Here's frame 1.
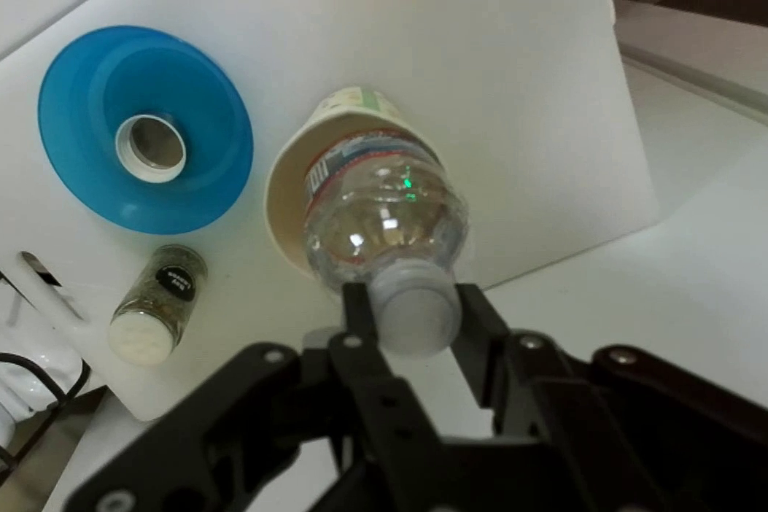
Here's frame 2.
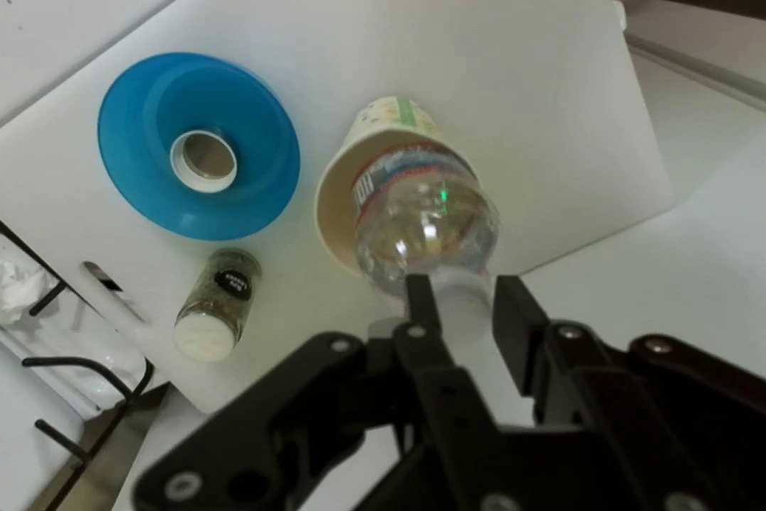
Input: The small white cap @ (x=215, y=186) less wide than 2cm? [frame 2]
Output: no
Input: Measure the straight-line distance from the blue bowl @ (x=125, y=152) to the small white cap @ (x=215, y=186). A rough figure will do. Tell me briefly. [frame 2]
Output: approx 6cm
